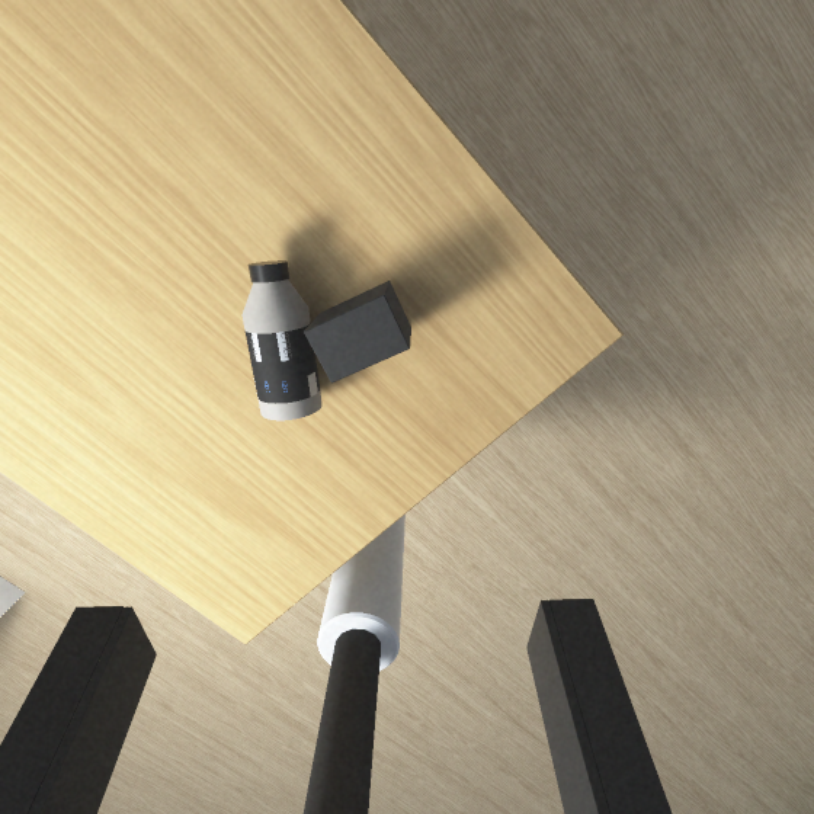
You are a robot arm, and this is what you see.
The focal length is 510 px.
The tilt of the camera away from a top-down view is 22°.
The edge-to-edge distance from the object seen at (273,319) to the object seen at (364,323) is 0.4 centimeters.
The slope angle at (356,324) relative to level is 0°.
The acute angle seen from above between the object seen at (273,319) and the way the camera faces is 7°.
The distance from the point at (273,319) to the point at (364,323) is 7.3 centimeters.
